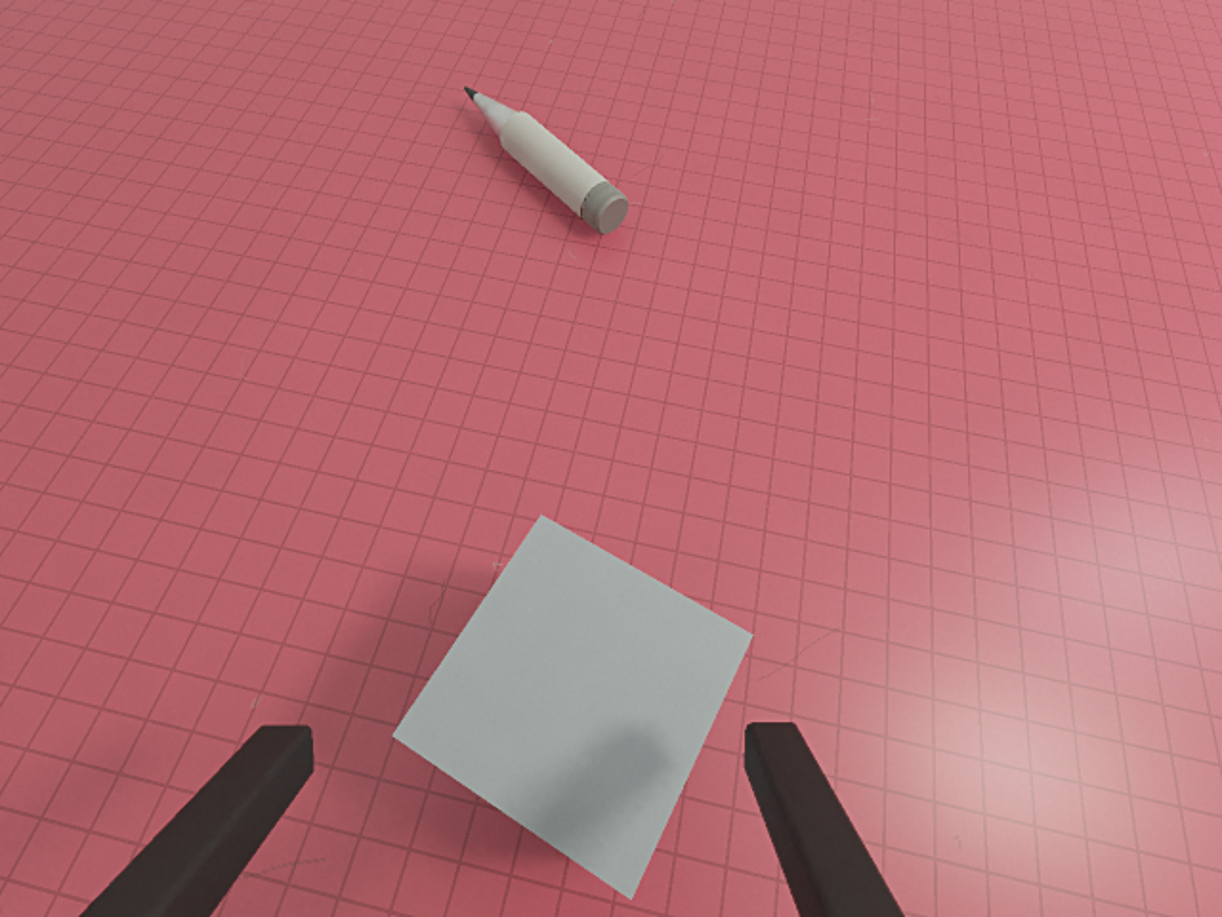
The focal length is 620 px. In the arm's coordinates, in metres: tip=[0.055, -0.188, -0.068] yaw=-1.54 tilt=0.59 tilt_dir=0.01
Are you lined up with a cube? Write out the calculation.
Cube: at (579, 700)
Where the gripper would land: (539, 749)
Offset right in the image: about 0.006 m
Offset up in the image: about 0.009 m
Image right, in the arm's axes = (cos(yaw), sin(yaw)) = (cos(-1.54), sin(-1.54)) = (0.031, -1.000)
Image up, in the arm's axes = (-sin(yaw), cos(yaw)) = (1.000, 0.031)
Move = offset right * image right + offset up * image up = 0.006 * (0.031, -1.000) + 0.009 * (1.000, 0.031) = (0.009, -0.006) m
Target = tip + move = (0.055, -0.188) + (0.009, -0.006) = (0.064, -0.194) m
Distance to move = sqrt(0.009^2 + (-0.006)^2) = 0.011 m
Lined up (within 0.02 m)? 0.011 < 0.02, so yes
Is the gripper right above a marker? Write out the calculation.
Marker: at (554, 165)
Where the gripper would land: (539, 749)
Offset right in the image: about -0.007 m (measured parallel to the ground, though from here the point appears right of the landing spot)
Offset up in the image: about 0.202 m
Image right, in the arm's axes = (cos(yaw), sin(yaw)) = (cos(-1.54), sin(-1.54)) = (0.031, -1.000)
Image up, in the arm's axes = (-sin(yaw), cos(yaw)) = (1.000, 0.031)
Move = offset right * image right + offset up * image up = -0.007 * (0.031, -1.000) + 0.202 * (1.000, 0.031) = (0.202, 0.013) m
Target = tip + move = (0.055, -0.188) + (0.202, 0.013) = (0.257, -0.175) m
Distance to move = sqrt(0.202^2 + 0.013^2) = 0.202 m
Lined up (within 0.02 m)? 0.202 >= 0.02, so no
